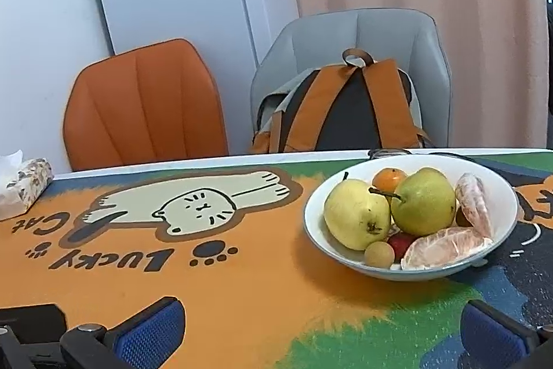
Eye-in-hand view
Q1. What depth would a depth sensor at the camera report for the white plate seen at [499, 192]?
A) 40.6 centimeters
B) 61.8 centimeters
A1. A

Q2. Could you tell me the width of the green pear seen at [425, 198]?
A) 10.6 centimeters
B) 5.9 centimeters
A2. B

Q3. Guess how far the red fruit seen at [399, 242] is from the lens.
A) 8.9 centimeters
B) 77.0 centimeters
C) 37.5 centimeters
D) 18.3 centimeters
A3. C

